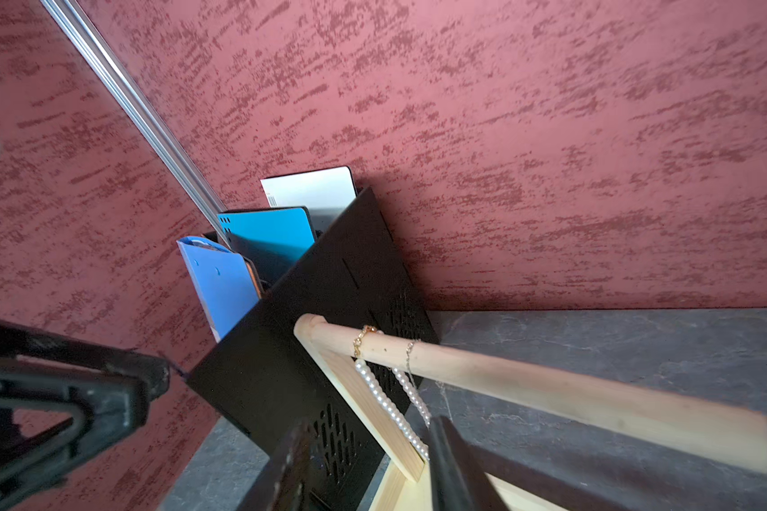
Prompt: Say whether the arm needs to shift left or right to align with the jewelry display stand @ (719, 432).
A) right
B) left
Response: A

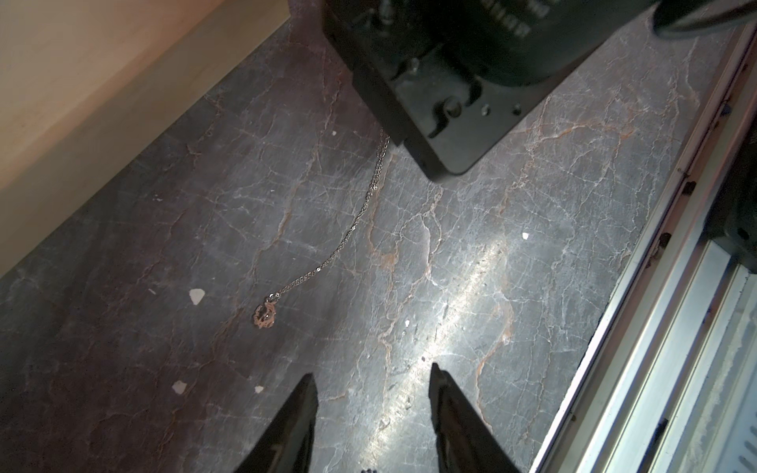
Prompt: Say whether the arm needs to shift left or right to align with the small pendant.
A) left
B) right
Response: A

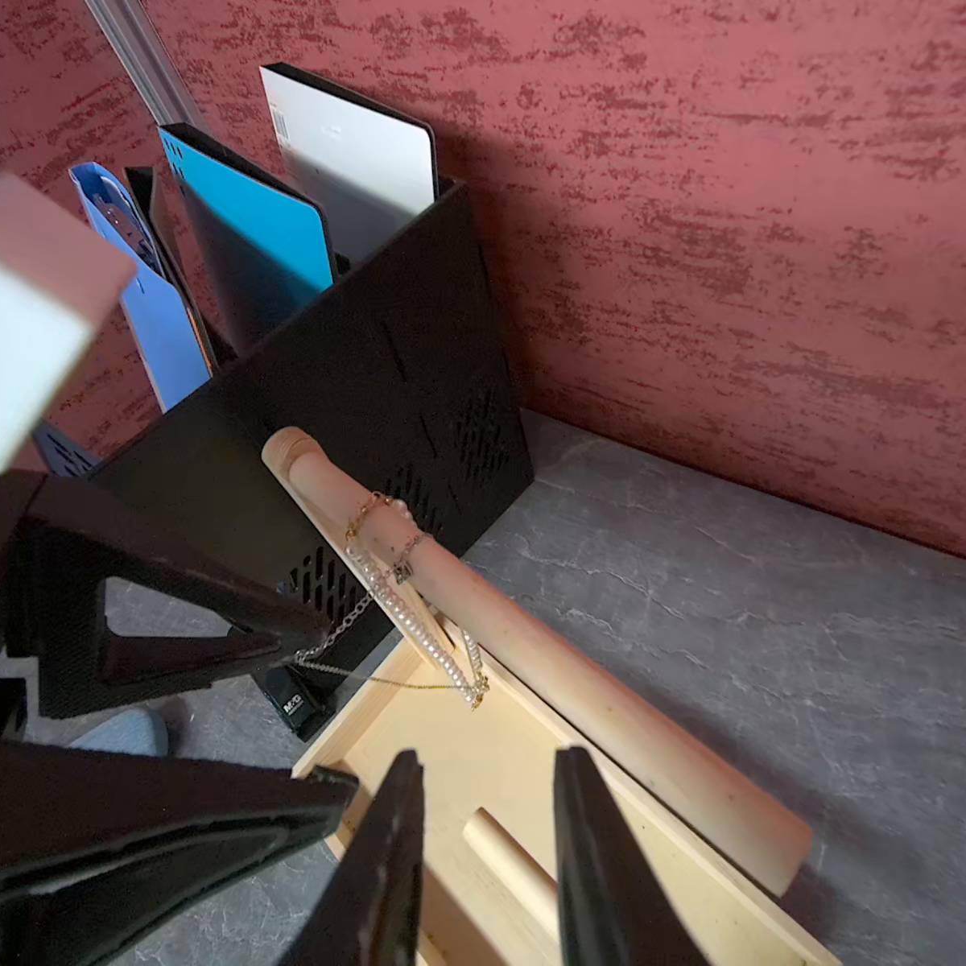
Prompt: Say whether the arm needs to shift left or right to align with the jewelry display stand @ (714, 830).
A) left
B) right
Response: B

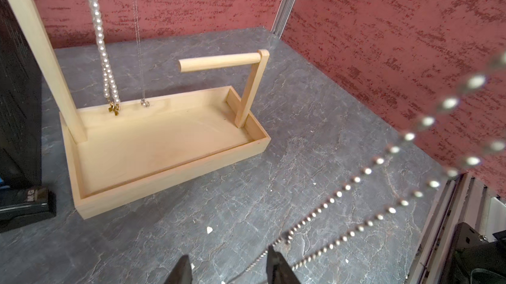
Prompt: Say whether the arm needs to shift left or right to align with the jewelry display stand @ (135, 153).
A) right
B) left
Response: B

